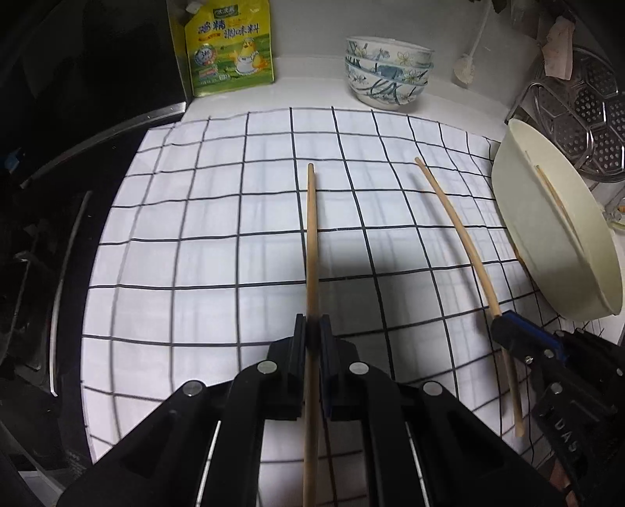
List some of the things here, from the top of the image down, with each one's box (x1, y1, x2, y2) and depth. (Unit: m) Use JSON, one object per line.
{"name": "floral ceramic bowl", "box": [345, 54, 433, 85], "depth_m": 0.202}
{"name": "floral ceramic bowl", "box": [345, 59, 425, 110], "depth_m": 0.235}
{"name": "checkered white cloth", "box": [82, 108, 582, 507], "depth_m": 0.156}

